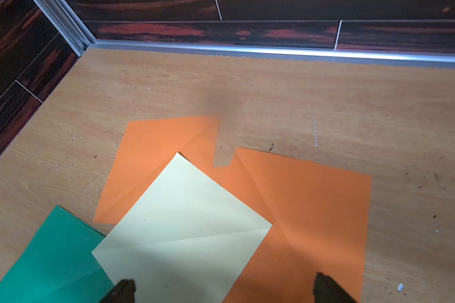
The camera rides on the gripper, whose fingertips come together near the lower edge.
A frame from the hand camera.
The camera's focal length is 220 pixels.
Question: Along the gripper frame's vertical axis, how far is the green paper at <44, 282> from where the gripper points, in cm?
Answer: Shift 20.9 cm down.

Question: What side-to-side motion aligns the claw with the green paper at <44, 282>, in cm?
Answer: Looks like 26.2 cm left.

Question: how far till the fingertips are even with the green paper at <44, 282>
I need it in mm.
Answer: 157 mm more.

